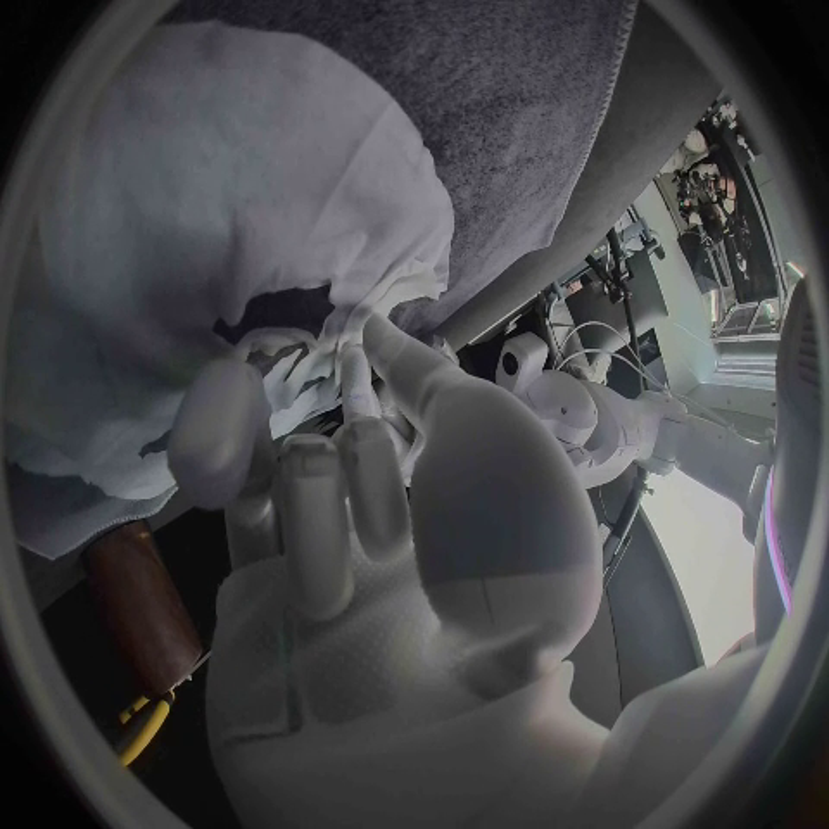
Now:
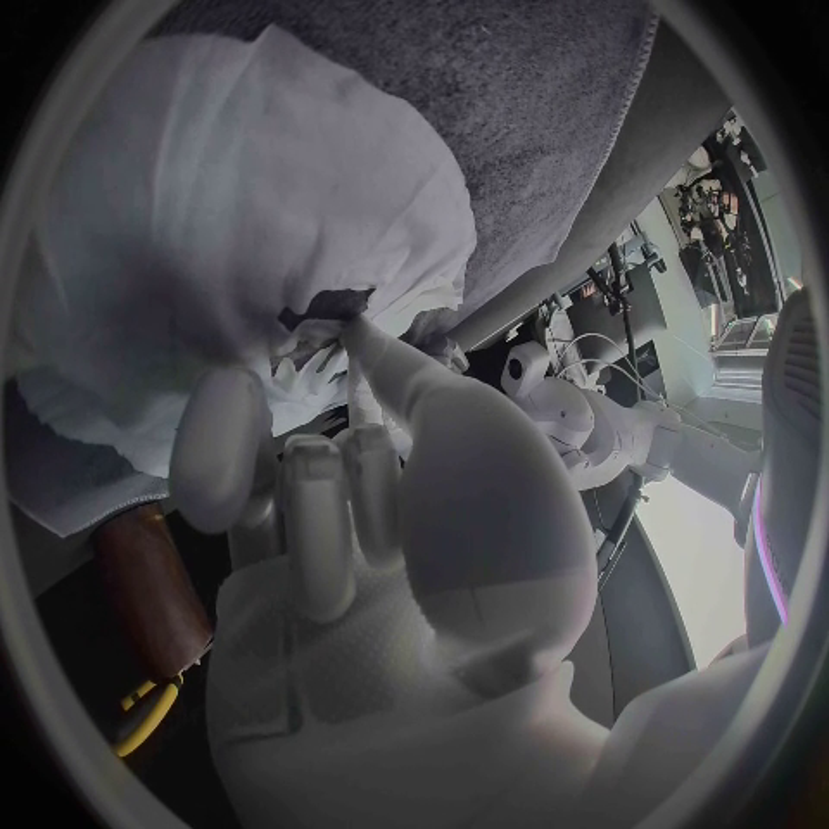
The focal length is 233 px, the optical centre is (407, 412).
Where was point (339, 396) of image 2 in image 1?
[321, 402]
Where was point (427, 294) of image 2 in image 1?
[402, 283]
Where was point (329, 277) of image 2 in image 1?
[262, 276]
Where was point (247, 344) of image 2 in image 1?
[189, 362]
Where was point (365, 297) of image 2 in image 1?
[323, 295]
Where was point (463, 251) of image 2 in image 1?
[439, 229]
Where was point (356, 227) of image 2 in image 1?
[280, 211]
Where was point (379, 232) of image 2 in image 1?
[312, 214]
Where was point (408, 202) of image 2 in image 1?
[345, 171]
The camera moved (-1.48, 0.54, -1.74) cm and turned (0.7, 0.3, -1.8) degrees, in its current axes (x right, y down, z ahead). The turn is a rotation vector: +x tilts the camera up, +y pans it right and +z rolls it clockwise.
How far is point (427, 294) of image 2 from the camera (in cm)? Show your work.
Match in image 1: (402, 283)
Lens distortion: too large to triangulate
Depth by eye ~ 14.0 cm
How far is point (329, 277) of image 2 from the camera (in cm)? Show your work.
Match in image 1: (262, 276)
Lens distortion: too large to triangulate
Depth by eye ~ 7.4 cm
